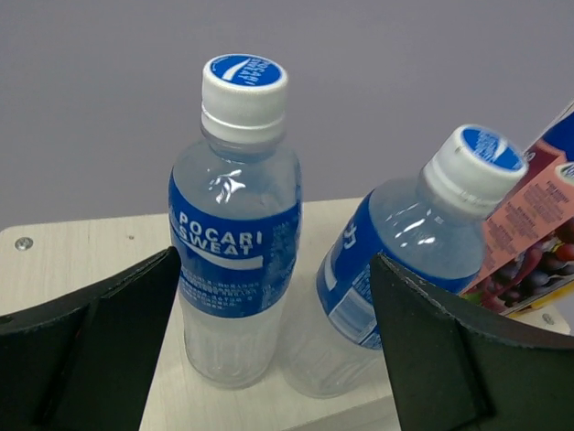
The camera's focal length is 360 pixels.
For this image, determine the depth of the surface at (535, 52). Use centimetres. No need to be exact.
The surface at (535, 52) sits about 50 cm away.
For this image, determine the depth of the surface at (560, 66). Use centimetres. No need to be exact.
The surface at (560, 66) sits about 54 cm away.
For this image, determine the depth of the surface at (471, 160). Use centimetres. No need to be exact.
The surface at (471, 160) sits about 12 cm away.
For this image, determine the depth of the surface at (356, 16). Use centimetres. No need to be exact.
The surface at (356, 16) sits about 37 cm away.
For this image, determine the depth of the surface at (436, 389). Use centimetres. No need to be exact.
The surface at (436, 389) sits about 8 cm away.
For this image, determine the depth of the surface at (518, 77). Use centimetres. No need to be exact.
The surface at (518, 77) sits about 53 cm away.
